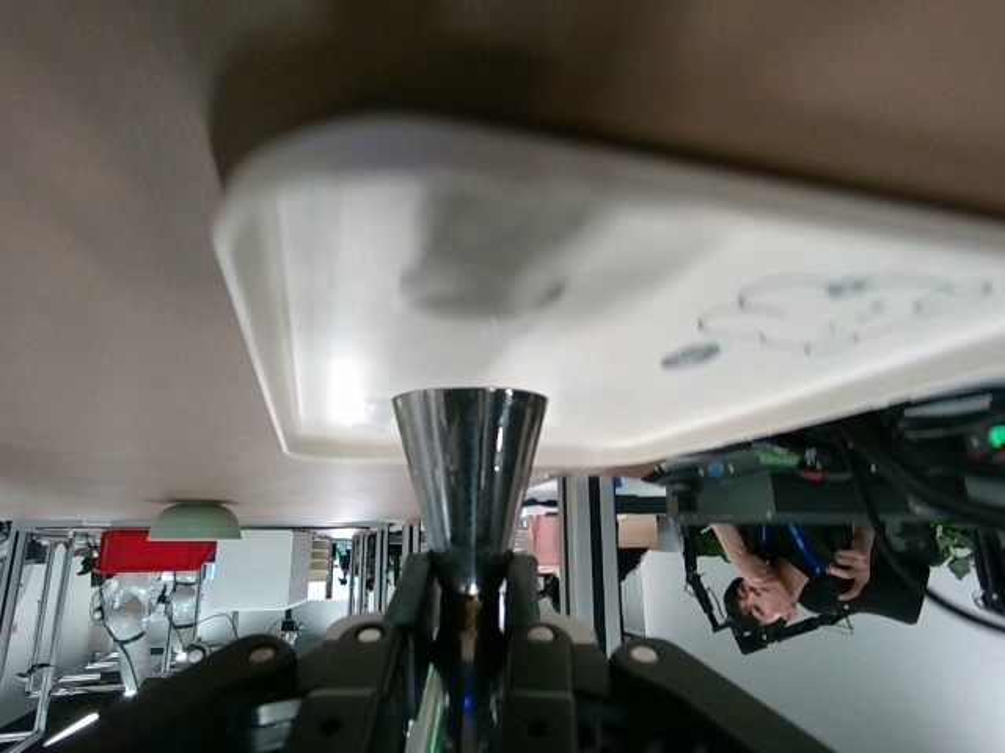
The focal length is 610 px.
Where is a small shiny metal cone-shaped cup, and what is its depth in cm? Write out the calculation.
Position in the image: (468, 440)
Edge pixels: (469, 390), (476, 594)
Apparent size = sqrt((476 - 469)^2 + (594 - 390)^2) = 204 px
Real size ≈ 4.8 cm
Distance from the camera = focal length * real size / apparent size = 610 * 4.8 / 204 = 14.4 cm
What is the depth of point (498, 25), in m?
0.076
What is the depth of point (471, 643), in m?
0.138
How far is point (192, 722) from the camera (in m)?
0.093
